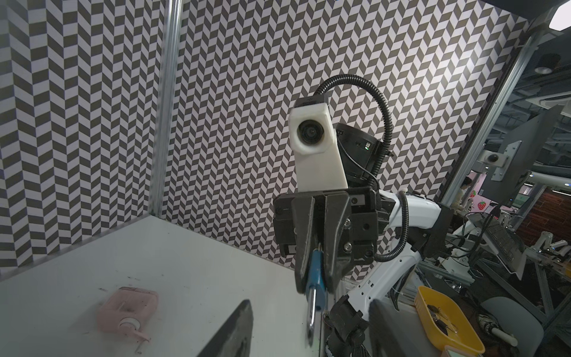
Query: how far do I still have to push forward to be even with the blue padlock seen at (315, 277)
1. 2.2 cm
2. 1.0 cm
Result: 1.
